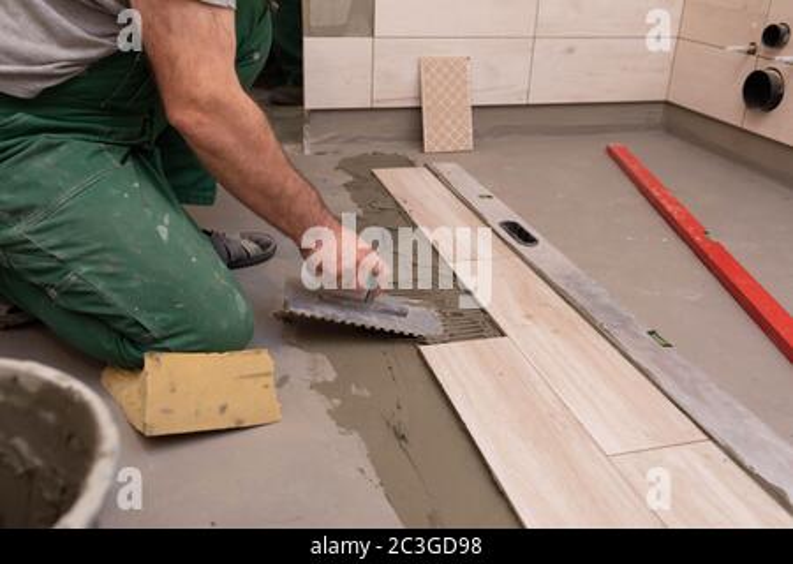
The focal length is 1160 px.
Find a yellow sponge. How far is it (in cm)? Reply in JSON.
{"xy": [196, 392], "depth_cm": 175.9}
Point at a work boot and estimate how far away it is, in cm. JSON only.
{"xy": [242, 249], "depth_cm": 226.8}
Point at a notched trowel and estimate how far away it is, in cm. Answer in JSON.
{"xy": [362, 311], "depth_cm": 200.8}
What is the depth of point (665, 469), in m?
1.729
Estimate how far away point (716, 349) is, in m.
2.043
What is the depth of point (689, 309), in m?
2.180
